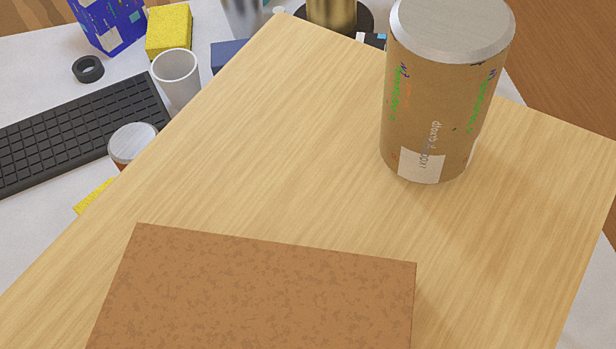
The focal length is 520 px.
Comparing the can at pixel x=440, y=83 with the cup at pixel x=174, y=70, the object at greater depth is the cup.
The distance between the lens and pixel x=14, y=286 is 34 cm.
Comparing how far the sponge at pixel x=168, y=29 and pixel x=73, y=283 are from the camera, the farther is the sponge at pixel x=168, y=29.
